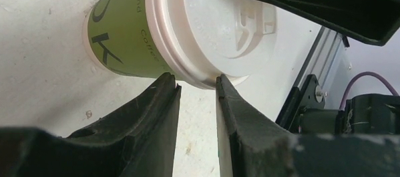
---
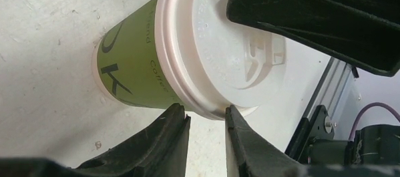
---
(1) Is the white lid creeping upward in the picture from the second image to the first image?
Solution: yes
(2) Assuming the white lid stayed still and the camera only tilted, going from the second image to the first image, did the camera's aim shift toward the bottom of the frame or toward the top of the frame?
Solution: toward the bottom of the frame
